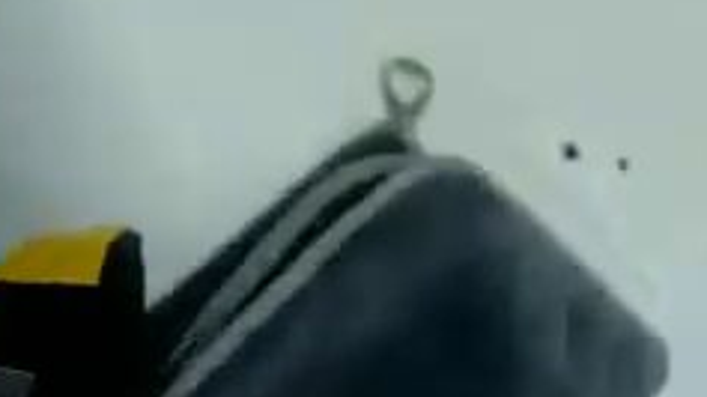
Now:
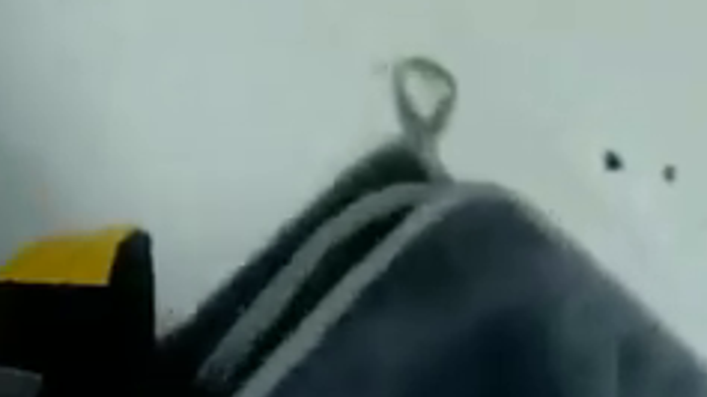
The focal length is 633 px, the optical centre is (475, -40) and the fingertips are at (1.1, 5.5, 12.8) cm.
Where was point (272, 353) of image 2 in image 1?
[249, 308]
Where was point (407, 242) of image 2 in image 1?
[377, 207]
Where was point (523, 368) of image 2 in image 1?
[484, 334]
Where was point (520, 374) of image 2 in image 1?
[481, 339]
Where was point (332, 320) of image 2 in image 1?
[304, 277]
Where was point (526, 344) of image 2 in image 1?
[489, 313]
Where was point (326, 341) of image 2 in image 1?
[297, 296]
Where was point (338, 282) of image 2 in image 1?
[312, 243]
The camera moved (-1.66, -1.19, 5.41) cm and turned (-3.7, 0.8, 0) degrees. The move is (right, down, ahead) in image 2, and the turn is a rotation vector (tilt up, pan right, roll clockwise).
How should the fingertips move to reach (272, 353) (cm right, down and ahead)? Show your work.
Match in image 1: (249, 308)
Lens distortion: too large to triangulate
Depth by eye ≈ 15.6 cm
Right of the camera ≈ -6.1 cm
Down from the camera ≈ 11.8 cm
From the fingertips = (right, down, depth) − fingertips = (-6.1, 11.8, 15.6) − (1.1, 5.5, 12.8) = (-7.2, 6.3, 2.8) cm
Is that point where the fingertips would close? no
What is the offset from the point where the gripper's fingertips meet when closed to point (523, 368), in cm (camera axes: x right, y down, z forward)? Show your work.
Match in image 1: (484, 334)
Lens distortion: too large to triangulate
Depth by eye ≈ 17.7 cm
Right of the camera ≈ 1.6 cm
Down from the camera ≈ 13.4 cm
From the fingertips = (right, down, depth) − fingertips = (1.6, 13.4, 17.7) − (1.1, 5.5, 12.8) = (0.5, 7.9, 4.9) cm
Is that point where the fingertips would close? no
